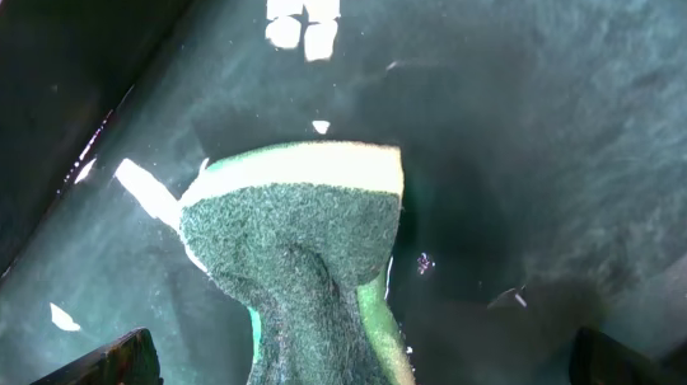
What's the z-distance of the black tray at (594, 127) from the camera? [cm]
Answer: About 11.0 centimetres from the camera.
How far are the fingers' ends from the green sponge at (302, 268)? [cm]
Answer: Around 2.4 centimetres to the green sponge at (302, 268).
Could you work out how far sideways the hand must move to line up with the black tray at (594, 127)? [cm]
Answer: Something like 6.2 centimetres to the right.
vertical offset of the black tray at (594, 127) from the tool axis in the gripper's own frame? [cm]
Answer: Around 4.2 centimetres up, I think.
